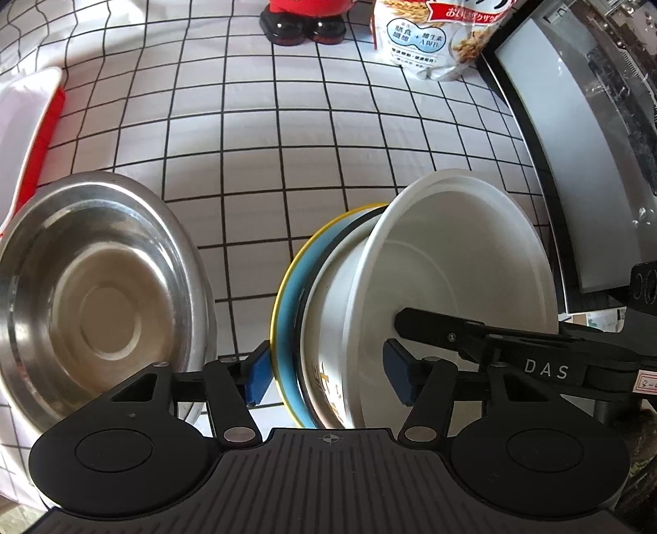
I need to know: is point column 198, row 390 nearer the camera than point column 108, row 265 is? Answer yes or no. Yes
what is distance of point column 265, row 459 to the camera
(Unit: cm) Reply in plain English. That's 5.2 centimeters.
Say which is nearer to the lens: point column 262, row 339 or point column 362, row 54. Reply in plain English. It looks like point column 262, row 339 is nearer.
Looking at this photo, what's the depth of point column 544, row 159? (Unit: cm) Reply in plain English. Close to 26.6 centimeters.
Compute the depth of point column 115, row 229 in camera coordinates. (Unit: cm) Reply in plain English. The camera is 16.8 centimeters from point column 115, row 229.
